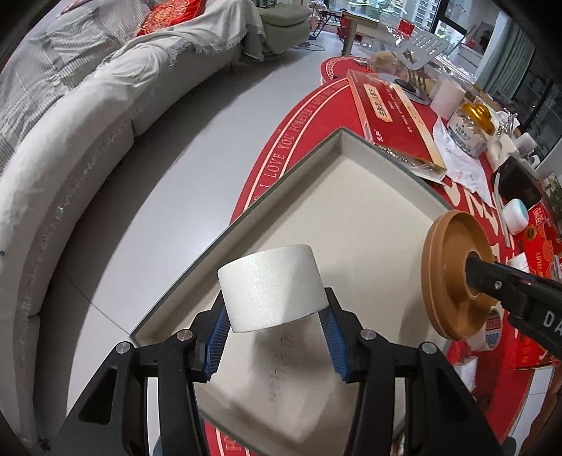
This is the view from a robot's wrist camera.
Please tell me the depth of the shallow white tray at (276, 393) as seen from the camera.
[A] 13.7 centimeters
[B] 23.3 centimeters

[A] 13.7 centimeters

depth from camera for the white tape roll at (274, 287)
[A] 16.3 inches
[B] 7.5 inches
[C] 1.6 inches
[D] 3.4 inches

[D] 3.4 inches

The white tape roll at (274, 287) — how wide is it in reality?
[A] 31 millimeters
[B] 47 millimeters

[A] 31 millimeters

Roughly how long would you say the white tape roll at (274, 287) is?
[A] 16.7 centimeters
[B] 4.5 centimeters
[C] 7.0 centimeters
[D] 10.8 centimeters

[B] 4.5 centimeters

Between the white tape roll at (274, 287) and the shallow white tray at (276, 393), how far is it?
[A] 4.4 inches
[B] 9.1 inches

[A] 4.4 inches

